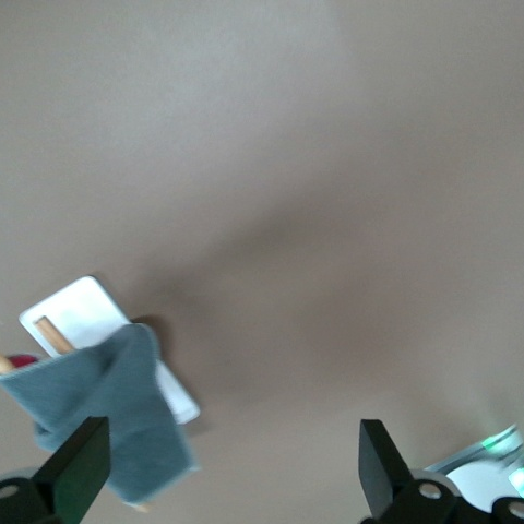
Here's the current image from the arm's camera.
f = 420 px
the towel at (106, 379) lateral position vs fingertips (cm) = 14.5 left
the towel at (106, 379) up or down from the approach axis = down
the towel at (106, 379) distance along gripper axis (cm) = 24.4
